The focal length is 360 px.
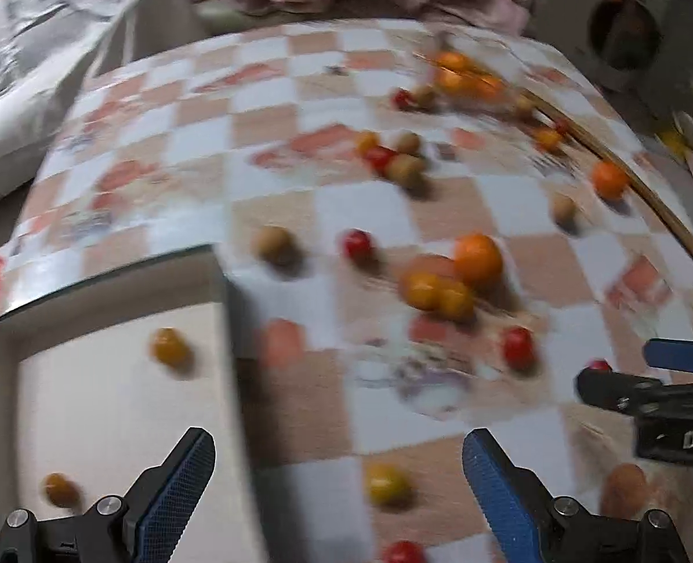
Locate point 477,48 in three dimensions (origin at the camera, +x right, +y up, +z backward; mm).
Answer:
(156, 287, -345)

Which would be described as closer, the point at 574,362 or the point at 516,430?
the point at 516,430

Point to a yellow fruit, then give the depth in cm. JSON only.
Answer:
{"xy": [387, 483], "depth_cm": 15.7}

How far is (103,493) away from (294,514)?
0.122 metres

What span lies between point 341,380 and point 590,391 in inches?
5.45

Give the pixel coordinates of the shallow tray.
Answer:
[218,309]

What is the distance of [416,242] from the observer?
0.246 metres

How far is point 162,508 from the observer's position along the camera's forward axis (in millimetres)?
65

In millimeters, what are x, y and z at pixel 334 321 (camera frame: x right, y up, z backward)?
(-7, -24, -217)

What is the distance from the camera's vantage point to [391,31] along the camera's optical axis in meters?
0.428

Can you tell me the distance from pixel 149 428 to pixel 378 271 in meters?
0.176

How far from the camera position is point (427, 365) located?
20.4cm

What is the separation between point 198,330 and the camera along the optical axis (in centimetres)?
21.0

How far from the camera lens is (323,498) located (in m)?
0.166

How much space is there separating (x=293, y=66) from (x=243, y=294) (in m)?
0.308

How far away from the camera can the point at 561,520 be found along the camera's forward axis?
0.189 feet

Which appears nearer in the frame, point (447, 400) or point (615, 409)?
point (615, 409)

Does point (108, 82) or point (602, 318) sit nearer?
point (602, 318)

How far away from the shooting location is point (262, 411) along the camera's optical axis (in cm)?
18.9
